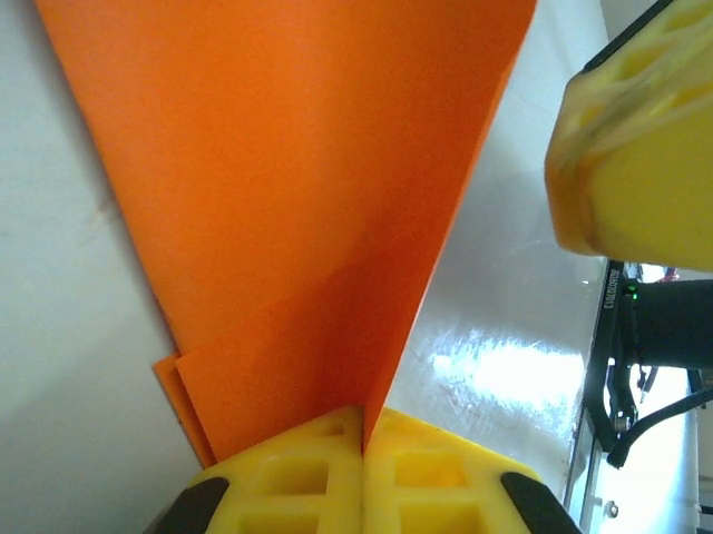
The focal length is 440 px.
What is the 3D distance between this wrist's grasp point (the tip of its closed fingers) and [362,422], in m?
0.01

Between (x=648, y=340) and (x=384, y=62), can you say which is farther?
(x=648, y=340)

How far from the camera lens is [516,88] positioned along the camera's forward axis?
21.4 cm

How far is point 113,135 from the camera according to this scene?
69mm

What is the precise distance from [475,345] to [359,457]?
0.10m

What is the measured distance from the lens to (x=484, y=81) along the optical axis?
0.11m

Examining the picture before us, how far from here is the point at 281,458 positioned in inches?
2.78

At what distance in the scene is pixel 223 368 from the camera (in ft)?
0.26

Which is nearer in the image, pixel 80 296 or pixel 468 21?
pixel 80 296

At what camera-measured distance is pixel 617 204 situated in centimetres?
5.6

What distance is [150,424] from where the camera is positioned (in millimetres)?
71

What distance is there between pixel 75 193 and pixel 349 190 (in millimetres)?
52

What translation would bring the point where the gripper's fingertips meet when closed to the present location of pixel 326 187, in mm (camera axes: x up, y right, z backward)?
(52, -8, -1)

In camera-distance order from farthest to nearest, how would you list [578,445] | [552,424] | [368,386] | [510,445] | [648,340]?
[648,340]
[578,445]
[552,424]
[510,445]
[368,386]

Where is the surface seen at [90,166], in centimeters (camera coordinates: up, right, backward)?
(1.6, -4.1, -6.7)

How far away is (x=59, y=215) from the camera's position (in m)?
0.06

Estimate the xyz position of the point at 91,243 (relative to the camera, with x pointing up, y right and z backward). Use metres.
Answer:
(0.004, -0.041, -0.067)

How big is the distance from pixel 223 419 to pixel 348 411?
0.02 m

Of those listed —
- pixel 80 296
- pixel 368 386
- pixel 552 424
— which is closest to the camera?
pixel 80 296

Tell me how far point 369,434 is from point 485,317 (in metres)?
0.10

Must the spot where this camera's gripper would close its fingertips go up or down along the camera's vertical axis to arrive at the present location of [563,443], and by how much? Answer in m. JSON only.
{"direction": "down", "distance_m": 0.056}

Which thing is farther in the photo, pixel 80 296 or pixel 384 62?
pixel 384 62

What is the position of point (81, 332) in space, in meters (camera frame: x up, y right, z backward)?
(-0.010, -0.041, -0.065)

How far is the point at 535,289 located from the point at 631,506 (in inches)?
9.23

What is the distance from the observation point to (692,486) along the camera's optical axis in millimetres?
620

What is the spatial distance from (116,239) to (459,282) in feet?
0.37

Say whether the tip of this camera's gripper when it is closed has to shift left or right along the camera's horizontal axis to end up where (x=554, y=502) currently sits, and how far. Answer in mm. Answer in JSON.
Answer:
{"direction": "right", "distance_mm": 24}
